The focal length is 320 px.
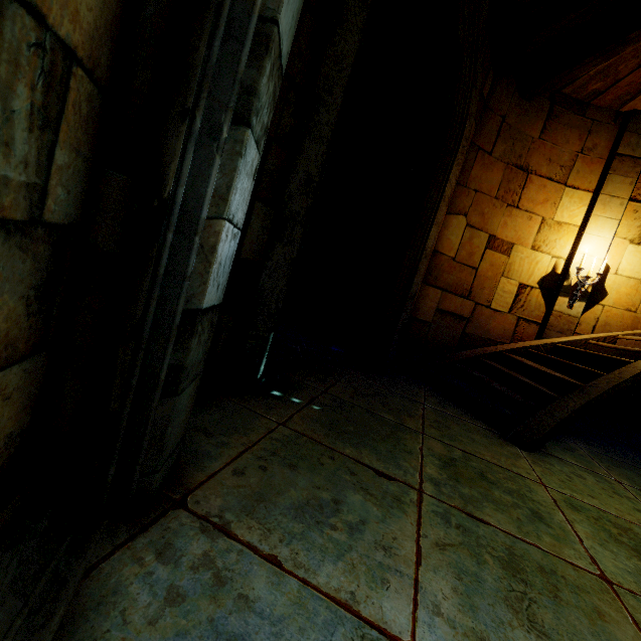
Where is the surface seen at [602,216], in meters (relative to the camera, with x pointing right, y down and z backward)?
(5.14, -1.89, -5.86)

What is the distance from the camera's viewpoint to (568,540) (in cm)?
220

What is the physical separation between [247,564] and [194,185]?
150 cm

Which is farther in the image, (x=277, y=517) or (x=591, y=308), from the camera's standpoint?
(x=591, y=308)

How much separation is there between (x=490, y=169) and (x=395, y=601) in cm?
653

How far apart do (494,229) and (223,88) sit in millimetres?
6180

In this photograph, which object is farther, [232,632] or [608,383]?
[608,383]

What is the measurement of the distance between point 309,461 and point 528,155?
672 centimetres

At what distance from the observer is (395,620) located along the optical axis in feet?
4.20

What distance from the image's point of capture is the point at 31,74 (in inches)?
26.2

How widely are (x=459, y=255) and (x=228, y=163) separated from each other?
5.66 meters

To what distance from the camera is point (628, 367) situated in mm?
3936

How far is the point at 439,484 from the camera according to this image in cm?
241

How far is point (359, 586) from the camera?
1.38 m

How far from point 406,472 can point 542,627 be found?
3.51ft

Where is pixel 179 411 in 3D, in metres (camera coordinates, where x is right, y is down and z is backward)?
(-0.62, 0.40, -1.42)

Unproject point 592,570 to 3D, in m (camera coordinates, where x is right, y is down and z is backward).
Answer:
(1.66, 1.53, -1.97)

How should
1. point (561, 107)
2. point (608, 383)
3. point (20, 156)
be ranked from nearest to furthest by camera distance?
point (20, 156) → point (608, 383) → point (561, 107)

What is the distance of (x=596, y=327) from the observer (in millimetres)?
6068

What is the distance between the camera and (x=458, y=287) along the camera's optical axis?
20.1 feet

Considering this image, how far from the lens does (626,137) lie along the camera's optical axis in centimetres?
571

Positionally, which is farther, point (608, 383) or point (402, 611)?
point (608, 383)

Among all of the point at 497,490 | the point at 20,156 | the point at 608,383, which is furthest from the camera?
the point at 608,383
